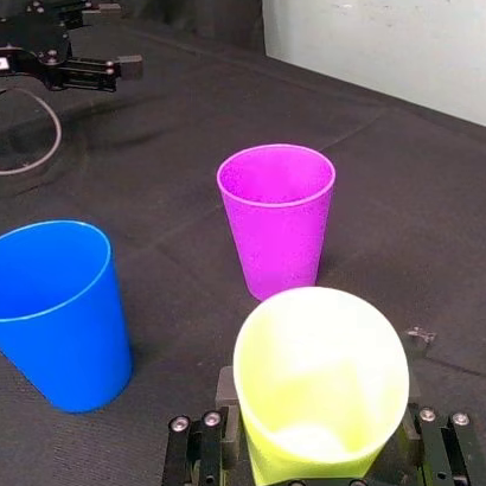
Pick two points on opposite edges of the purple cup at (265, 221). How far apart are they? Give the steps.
Real span ≈ 5.6 cm
Endpoints: (231, 231), (329, 203)
Span in the image = √((329 - 231)² + (231 - 203)²) = 102 px
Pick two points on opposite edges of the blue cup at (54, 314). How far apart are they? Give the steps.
Real span ≈ 5.9 cm
Endpoints: (9, 359), (112, 259)
Span in the image = √((112 - 9)² + (359 - 259)²) = 144 px
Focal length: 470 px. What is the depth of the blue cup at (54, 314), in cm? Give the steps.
Depth = focal length · real span / span in the image = 470 · 5.9 / 144 = 19.3 cm
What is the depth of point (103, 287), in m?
0.195
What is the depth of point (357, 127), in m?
0.473
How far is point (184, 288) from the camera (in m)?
0.299
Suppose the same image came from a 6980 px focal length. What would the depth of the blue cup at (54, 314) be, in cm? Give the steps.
Depth = focal length · real span / span in the image = 6980 · 5.9 / 144 = 286.0 cm
